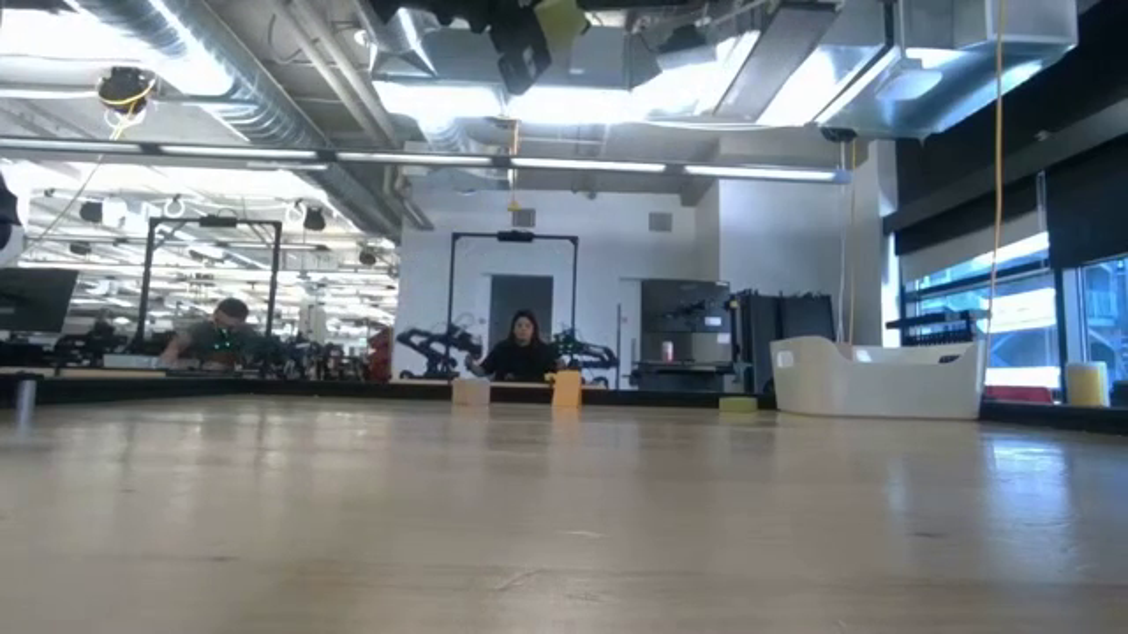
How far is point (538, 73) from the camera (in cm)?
55.0
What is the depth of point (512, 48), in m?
0.495
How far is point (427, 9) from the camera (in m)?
0.519
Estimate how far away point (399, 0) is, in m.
0.526
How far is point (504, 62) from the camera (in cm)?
52.0
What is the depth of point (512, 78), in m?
0.525
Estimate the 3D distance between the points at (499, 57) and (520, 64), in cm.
2.5
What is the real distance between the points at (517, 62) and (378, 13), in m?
0.134
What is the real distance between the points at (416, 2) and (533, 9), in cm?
11.3
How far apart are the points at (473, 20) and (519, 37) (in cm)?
4.5
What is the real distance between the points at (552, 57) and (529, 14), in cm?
8.0
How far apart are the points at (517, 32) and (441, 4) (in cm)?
7.7
